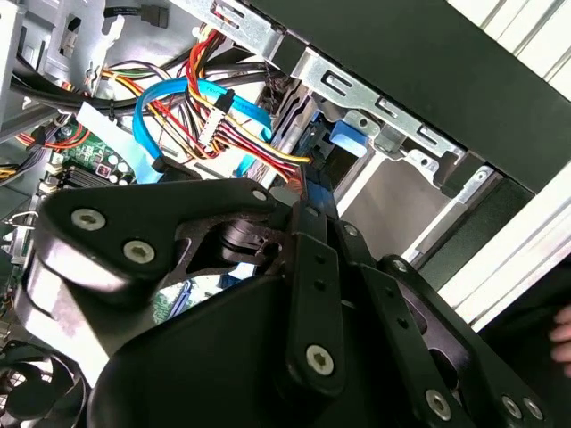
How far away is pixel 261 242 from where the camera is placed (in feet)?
0.377

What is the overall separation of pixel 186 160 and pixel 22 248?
0.583 ft

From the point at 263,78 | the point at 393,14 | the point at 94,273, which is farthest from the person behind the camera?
the point at 263,78

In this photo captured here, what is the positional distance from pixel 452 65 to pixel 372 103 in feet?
0.104

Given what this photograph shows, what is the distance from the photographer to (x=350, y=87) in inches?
5.44

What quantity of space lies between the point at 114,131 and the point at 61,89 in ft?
0.497

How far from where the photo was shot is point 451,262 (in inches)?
6.88

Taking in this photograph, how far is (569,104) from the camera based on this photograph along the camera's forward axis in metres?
0.139

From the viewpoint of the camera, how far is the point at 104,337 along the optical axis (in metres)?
0.065

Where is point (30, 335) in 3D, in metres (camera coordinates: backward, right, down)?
(-0.369, -0.268, 0.130)

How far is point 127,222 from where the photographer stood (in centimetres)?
7.6

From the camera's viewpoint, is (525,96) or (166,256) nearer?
(166,256)

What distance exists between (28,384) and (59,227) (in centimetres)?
35.7

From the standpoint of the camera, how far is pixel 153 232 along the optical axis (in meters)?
0.077

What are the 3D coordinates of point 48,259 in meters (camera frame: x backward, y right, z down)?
(-0.067, -0.046, 0.009)

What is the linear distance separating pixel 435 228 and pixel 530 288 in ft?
1.137

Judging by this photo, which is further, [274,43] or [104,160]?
[104,160]

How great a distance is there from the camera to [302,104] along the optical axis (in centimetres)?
19.9

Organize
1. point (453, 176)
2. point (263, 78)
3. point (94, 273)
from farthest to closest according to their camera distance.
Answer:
point (263, 78), point (453, 176), point (94, 273)

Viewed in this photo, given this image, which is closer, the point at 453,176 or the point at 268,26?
the point at 268,26

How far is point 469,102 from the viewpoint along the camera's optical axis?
0.138 m

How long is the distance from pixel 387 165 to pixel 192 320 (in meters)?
0.246

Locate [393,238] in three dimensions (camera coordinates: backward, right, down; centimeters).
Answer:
(-23.3, 7.2, 1.7)
